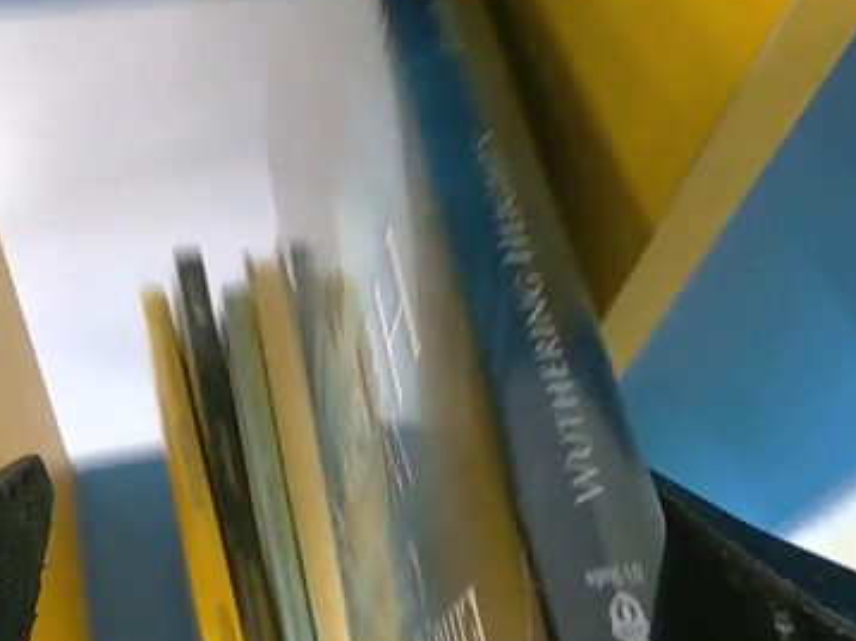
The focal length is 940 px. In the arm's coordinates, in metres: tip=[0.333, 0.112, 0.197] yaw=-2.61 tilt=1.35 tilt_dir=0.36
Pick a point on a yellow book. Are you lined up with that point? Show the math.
Yellow book: pixel (209, 575)
Going straight down, the gripper lands: right of the picture
Offset right in the picture: about -0.134 m
Offset up in the picture: about -0.204 m
Picture right, in the arm's axes = (cos(yaw), sin(yaw)) = (cos(-2.61), sin(-2.61)) = (-0.862, -0.507)
Picture up, in the arm's axes = (-sin(yaw), cos(yaw)) = (0.507, -0.862)
Move = offset right * picture right + offset up * picture up = -0.134 * (-0.862, -0.507) + (-0.204) * (0.507, -0.862) = (0.012, 0.244) m
Target = tip + move = (0.333, 0.112) + (0.012, 0.244) = (0.345, 0.356) m
Distance to move = sqrt(0.012^2 + 0.244^2) = 0.244 m
Lined up (within 0.02 m)? 0.244 >= 0.02, so no
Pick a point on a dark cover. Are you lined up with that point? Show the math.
Dark cover: pixel (192, 295)
Going straight down, the gripper lands: right of the picture
Offset right in the picture: about -0.256 m
Offset up in the picture: about -0.155 m
Picture right, in the arm's axes = (cos(yaw), sin(yaw)) = (cos(-2.61), sin(-2.61)) = (-0.862, -0.507)
Picture up, in the arm's axes = (-sin(yaw), cos(yaw)) = (0.507, -0.862)
Move = offset right * picture right + offset up * picture up = -0.256 * (-0.862, -0.507) + (-0.155) * (0.507, -0.862) = (0.142, 0.263) m
Target = tip + move = (0.333, 0.112) + (0.142, 0.263) = (0.475, 0.375) m
Distance to move = sqrt(0.142^2 + 0.263^2) = 0.299 m
Lined up (within 0.02 m)? 0.299 >= 0.02, so no
